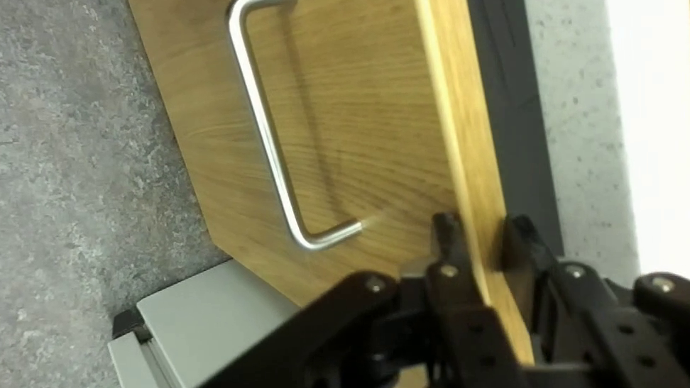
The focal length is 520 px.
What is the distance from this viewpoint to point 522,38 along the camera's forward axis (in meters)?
0.159

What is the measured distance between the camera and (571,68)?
0.149 meters

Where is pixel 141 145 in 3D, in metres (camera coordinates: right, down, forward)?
(-0.335, -0.082, 0.887)

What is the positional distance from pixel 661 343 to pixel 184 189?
89.8cm

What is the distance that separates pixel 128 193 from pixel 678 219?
0.864m

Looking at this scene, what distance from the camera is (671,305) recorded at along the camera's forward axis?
4.31 inches

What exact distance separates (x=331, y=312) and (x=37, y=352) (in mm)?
909

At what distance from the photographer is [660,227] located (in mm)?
151

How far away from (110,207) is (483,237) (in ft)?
2.717

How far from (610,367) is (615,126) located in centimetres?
8.0

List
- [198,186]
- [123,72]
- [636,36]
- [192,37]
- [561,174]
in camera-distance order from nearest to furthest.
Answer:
[636,36] < [561,174] < [192,37] < [198,186] < [123,72]

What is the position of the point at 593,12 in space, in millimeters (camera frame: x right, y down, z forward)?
(68, -50, 138)

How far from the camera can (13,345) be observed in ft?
2.755

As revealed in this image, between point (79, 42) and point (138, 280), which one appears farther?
point (138, 280)

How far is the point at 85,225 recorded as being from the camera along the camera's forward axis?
864 millimetres

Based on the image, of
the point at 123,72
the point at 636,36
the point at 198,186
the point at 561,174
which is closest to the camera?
the point at 636,36

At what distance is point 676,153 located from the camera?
0.149m

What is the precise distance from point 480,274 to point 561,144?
49 millimetres

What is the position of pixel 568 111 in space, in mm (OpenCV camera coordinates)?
(68, -25, 154)

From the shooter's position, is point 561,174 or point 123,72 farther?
point 123,72

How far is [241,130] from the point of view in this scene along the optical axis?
0.524 meters

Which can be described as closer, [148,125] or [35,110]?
[35,110]

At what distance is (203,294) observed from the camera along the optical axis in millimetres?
844
